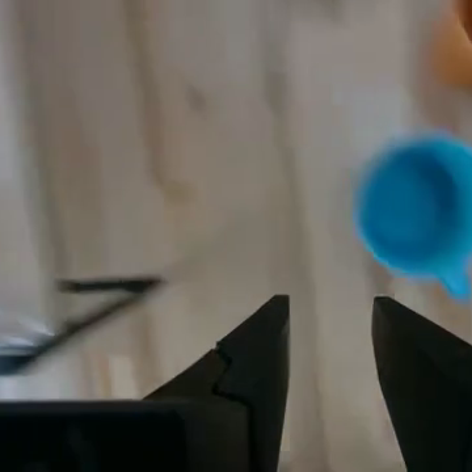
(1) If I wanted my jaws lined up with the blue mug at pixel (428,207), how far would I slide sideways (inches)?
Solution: Best guess: 3.6 in to the right.
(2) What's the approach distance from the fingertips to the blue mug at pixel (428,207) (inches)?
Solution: Around 8.5 in forward.
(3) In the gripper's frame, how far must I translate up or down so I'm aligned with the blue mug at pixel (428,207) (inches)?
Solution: It's 1.2 in down in the gripper's frame.
